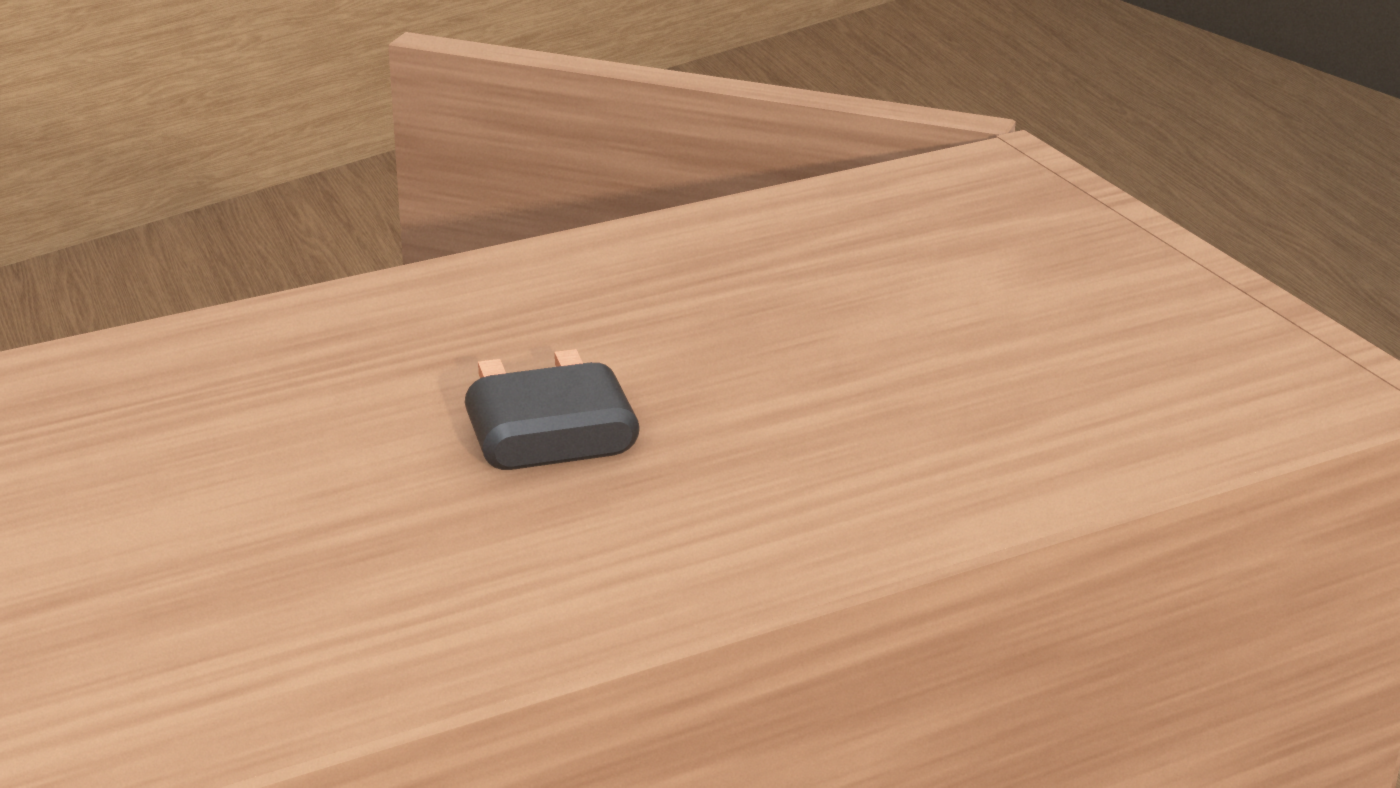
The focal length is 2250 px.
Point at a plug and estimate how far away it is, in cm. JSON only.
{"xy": [550, 413], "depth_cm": 59.6}
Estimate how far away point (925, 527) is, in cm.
57.6
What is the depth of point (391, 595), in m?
0.548
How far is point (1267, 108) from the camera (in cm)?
420.6
